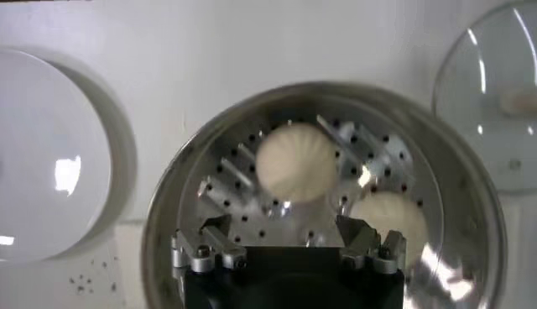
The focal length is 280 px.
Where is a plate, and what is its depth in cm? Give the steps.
Location: (54, 147)
Edges: (55, 69), (55, 254)
Apparent span = 254 - 69 = 185 px
Actual span ~ 28.7 cm
Distance from the camera = focal length * actual span / apparent span = 280 * 28.7 / 185 = 43.4 cm
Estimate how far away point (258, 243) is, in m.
0.295
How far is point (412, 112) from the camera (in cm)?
20.6
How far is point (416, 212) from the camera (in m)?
0.256
